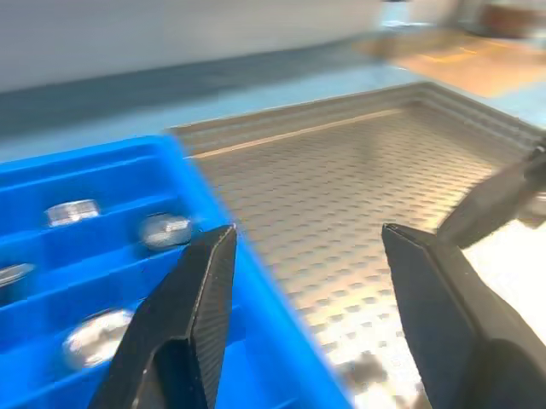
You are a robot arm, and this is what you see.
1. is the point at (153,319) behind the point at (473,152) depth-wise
No
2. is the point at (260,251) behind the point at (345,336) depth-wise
Yes
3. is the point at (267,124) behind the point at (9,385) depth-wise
Yes
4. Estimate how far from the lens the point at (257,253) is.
Approximately 27.6cm
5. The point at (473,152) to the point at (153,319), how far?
Approximately 46.3cm
